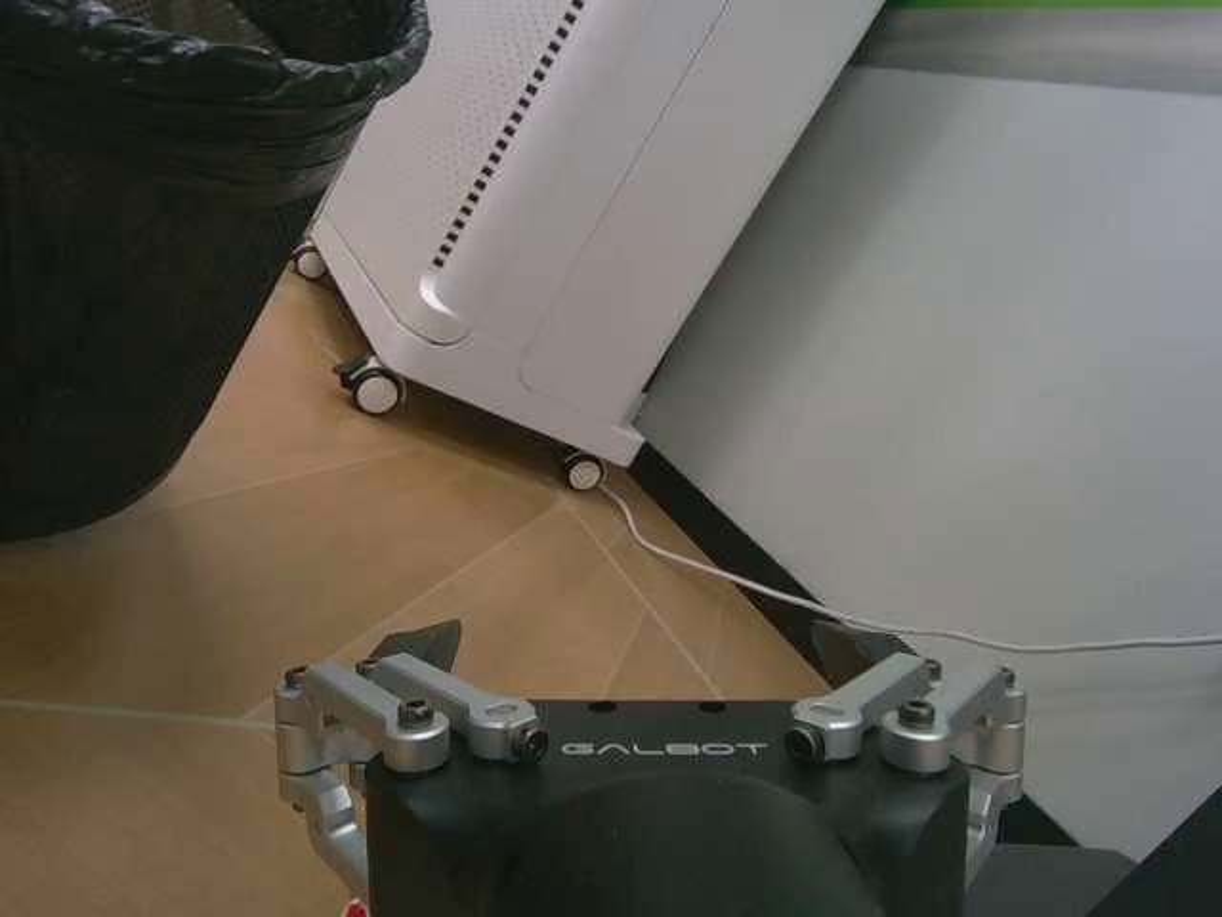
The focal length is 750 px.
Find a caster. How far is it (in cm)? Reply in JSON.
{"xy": [375, 386], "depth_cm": 75.1}
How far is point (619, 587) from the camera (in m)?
0.733
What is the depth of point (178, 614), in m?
0.372
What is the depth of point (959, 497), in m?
0.776
